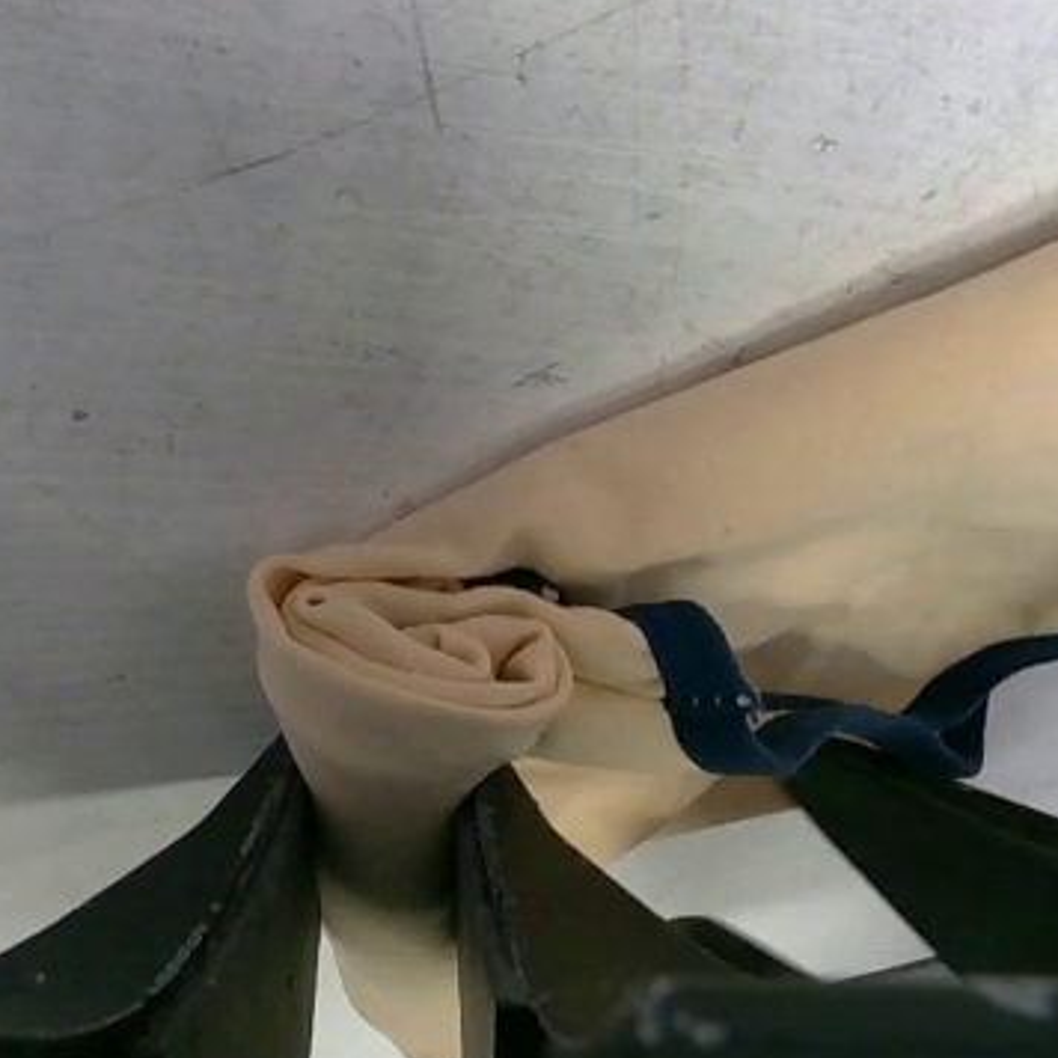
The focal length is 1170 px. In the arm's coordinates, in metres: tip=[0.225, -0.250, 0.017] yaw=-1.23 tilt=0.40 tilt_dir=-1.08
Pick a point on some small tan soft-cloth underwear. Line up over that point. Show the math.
Small tan soft-cloth underwear: pixel (985, 468)
Where the gripper would land: (380, 719)
Error right in the image ≈ 0.073 m
Error up in the image ≈ 0.032 m
Image right, in the arm's axes = (cos(yaw), sin(yaw)) = (cos(-1.23), sin(-1.23)) = (0.334, -0.942)
Image up, in the arm's axes = (-sin(yaw), cos(yaw)) = (0.942, 0.334)
Move = error right × image right + error up × image up = 0.073 × (0.334, -0.942) + 0.032 × (0.942, 0.334) = (0.055, -0.058) m
Goal = tip + move = (0.225, -0.250) + (0.055, -0.058) = (0.280, -0.308) m
Distance to move = √(0.055² + (-0.058)²) = 0.080 m
Lined up to begin with (within 0.02 m)? 0.080 ≥ 0.02, so no
